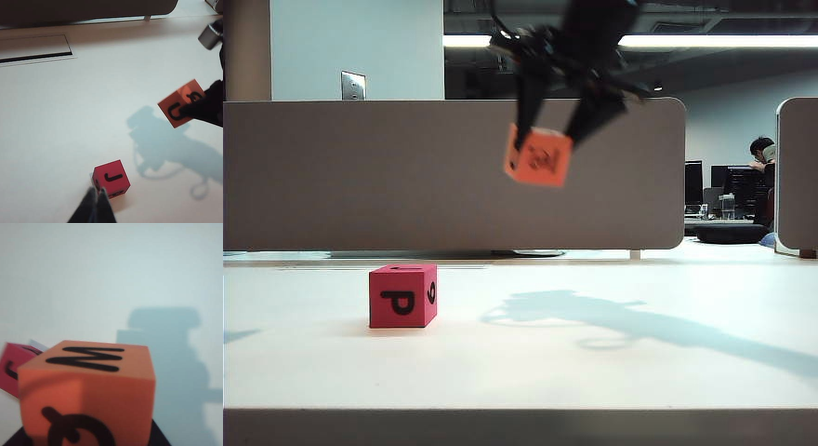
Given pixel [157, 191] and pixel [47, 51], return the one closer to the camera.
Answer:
pixel [157, 191]
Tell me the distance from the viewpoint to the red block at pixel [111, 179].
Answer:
approx. 37.8 centimeters
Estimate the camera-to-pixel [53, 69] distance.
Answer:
approx. 58.8 centimeters
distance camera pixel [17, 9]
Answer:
approx. 61.1 centimeters
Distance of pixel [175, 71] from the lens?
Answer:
approx. 65.9 centimeters
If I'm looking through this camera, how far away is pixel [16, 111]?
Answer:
approx. 49.2 centimeters
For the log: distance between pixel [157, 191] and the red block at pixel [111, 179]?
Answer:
approx. 11.4 centimeters
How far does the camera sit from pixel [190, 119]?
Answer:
approx. 32.3 centimeters
